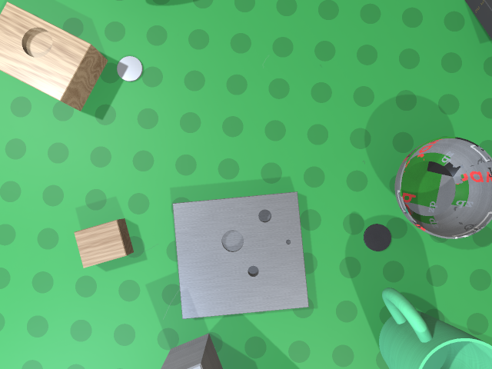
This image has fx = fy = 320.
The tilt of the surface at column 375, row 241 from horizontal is 0°.
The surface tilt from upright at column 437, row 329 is 4°.
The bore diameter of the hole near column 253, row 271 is 1.0 cm.
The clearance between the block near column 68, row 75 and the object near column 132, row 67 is 1.1 cm.
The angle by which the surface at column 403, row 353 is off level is 86°.
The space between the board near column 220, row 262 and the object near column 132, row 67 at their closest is 12.3 cm.
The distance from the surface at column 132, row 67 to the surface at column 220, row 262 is 20.0 cm.
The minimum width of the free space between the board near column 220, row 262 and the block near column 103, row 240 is 4.2 cm.
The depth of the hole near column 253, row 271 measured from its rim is 1.1 cm.
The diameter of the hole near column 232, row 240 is 2.0 cm.
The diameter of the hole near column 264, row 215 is 1.2 cm.
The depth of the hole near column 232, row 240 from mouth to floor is 0.4 cm.
